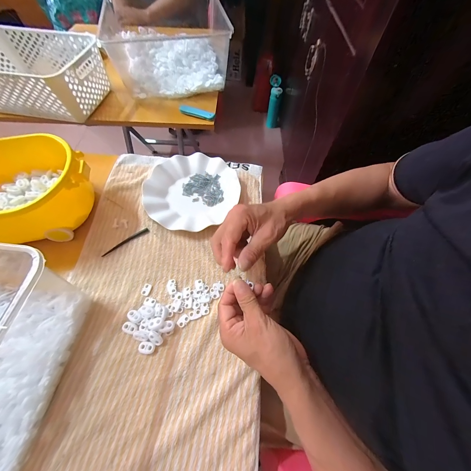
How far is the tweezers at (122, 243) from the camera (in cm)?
37.5
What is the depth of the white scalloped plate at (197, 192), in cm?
41.7
